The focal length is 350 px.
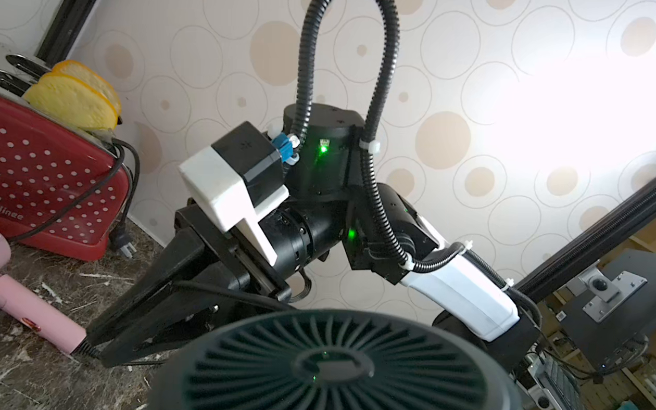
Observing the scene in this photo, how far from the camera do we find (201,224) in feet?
0.791

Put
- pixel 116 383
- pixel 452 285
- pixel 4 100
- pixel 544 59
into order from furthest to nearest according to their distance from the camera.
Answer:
pixel 544 59 > pixel 116 383 > pixel 4 100 > pixel 452 285

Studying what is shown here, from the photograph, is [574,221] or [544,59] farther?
[574,221]

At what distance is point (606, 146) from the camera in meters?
0.680

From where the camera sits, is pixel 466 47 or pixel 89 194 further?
pixel 466 47

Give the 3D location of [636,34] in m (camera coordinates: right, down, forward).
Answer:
(0.537, -0.276, 0.622)

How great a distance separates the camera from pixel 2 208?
0.485 metres

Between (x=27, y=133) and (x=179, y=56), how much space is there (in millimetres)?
319

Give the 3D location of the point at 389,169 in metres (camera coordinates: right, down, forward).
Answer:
(0.126, -0.067, 0.726)

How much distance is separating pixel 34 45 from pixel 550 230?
1068 mm

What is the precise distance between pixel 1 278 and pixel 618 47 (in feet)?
3.301

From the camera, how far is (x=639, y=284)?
66.2cm

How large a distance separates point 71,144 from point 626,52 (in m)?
0.905

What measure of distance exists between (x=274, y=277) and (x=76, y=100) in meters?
0.444

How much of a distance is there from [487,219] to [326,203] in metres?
0.567

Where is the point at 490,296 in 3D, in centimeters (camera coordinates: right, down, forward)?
(18.3, 9.8, 38.9)

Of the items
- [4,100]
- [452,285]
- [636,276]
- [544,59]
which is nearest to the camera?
[452,285]

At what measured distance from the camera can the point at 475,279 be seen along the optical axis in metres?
0.373

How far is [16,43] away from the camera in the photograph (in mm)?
626

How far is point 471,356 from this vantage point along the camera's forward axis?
7.5 cm

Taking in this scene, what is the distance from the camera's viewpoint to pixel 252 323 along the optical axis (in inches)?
3.30

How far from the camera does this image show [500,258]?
76.5 centimetres
